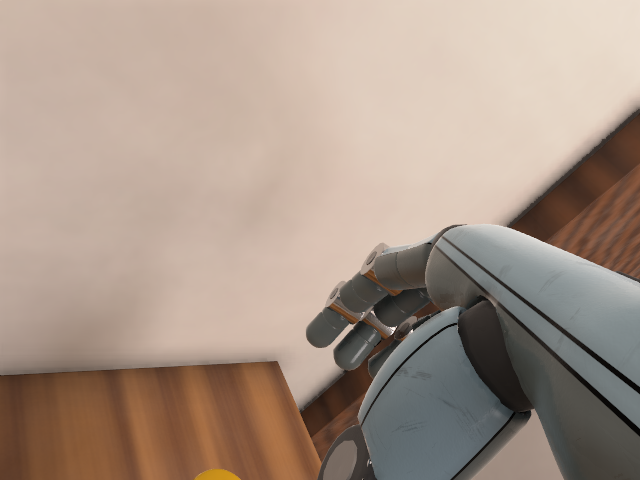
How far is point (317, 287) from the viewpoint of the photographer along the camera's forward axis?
470 millimetres

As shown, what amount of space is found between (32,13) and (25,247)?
0.141 m

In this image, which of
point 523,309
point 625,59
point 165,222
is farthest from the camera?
point 625,59

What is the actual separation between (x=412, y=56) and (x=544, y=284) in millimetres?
242

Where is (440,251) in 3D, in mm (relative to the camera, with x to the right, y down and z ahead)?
(35, 3, 142)

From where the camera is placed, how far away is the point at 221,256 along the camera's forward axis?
0.368 metres

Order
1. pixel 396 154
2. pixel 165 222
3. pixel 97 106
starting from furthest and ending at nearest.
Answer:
pixel 396 154
pixel 165 222
pixel 97 106

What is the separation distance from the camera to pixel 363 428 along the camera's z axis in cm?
11.2

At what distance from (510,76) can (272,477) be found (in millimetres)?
396

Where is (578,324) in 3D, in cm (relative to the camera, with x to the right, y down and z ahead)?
(4.1, 1.3, 7.7)

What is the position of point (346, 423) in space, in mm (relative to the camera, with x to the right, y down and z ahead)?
(40, 277, 730)

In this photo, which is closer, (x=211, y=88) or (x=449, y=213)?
(x=211, y=88)

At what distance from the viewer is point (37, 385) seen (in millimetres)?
371

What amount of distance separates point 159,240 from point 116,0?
160 mm

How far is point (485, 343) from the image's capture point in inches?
3.92

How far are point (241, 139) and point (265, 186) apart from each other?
4.8 cm

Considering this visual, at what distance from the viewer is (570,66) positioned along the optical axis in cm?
37.9

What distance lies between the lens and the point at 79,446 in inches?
14.12

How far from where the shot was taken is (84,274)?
0.320 metres

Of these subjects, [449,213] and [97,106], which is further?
[449,213]

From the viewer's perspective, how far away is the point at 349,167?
35.5 centimetres

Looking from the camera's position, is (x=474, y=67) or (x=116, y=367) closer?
(x=474, y=67)

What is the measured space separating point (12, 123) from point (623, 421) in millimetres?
257
